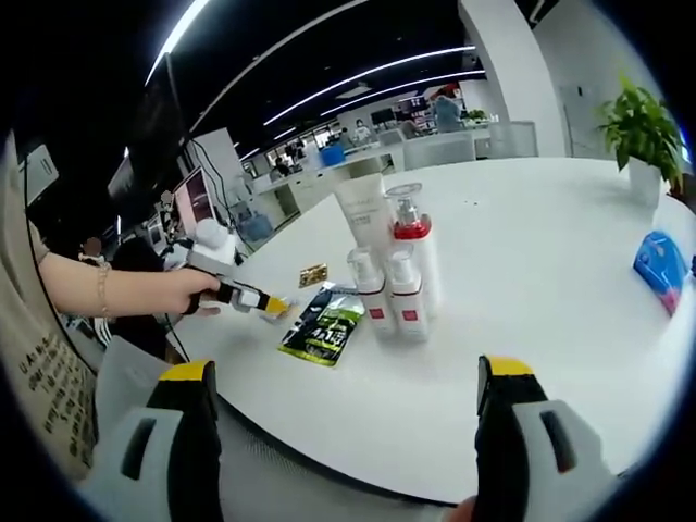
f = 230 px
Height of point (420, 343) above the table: 0.0 cm
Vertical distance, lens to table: 22.7 cm
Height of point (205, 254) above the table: 17.0 cm
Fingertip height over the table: 11.8 cm
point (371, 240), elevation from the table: 11.6 cm
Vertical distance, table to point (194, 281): 14.9 cm
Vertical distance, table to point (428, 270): 7.9 cm
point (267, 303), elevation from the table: 5.5 cm
